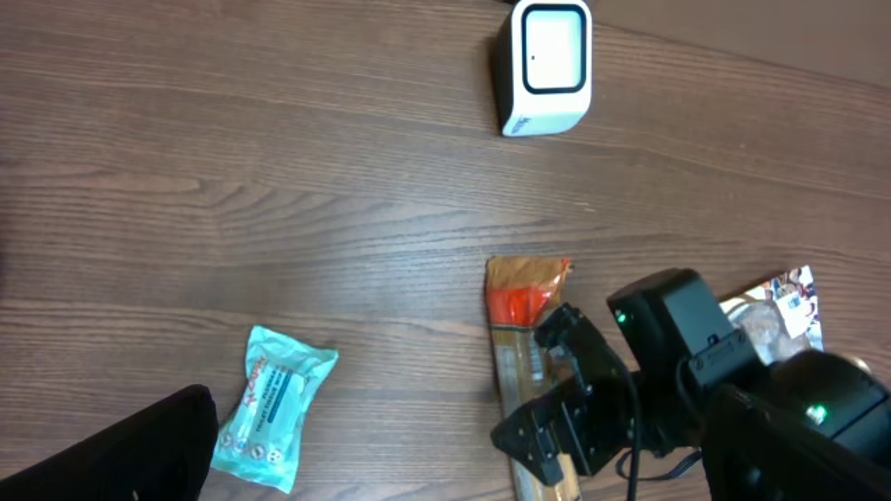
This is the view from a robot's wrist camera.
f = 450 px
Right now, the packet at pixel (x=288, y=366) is 35.8 centimeters from the gripper tips.
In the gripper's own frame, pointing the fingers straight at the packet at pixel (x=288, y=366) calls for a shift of 14.7 centimeters to the left and 20.5 centimeters down.
